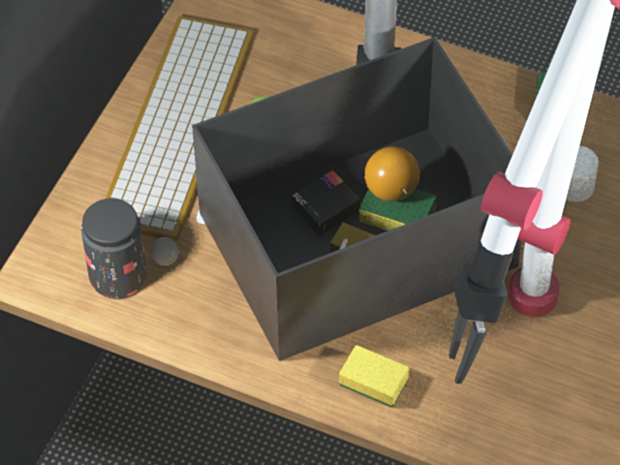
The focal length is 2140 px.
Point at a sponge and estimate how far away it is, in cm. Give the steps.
Location: (374, 376)
Endpoints: (345, 364), (402, 388)
Size in the image = √((402 - 345)² + (388 - 364)²) = 62 px
Real size ≈ 9.1 cm
Depth = focal length · real size / size in the image = 2140 · 9.1 / 62 = 314.1 cm
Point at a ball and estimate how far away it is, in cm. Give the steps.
Location: (165, 251)
Endpoints: (151, 251), (178, 251)
Size in the image = 178 - 151 = 27 px
Real size ≈ 4.1 cm
Depth = focal length · real size / size in the image = 2140 · 4.1 / 27 = 325.0 cm
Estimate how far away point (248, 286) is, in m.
3.174
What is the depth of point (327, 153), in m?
3.340
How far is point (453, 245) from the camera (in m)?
3.126
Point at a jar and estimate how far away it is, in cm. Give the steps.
Location: (113, 248)
Endpoints: (84, 253), (143, 243)
Size in the image = √((143 - 84)² + (253 - 243)²) = 60 px
Real size ≈ 8.7 cm
Depth = focal length · real size / size in the image = 2140 · 8.7 / 60 = 310.3 cm
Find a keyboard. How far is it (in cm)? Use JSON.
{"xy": [169, 116], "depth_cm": 341.3}
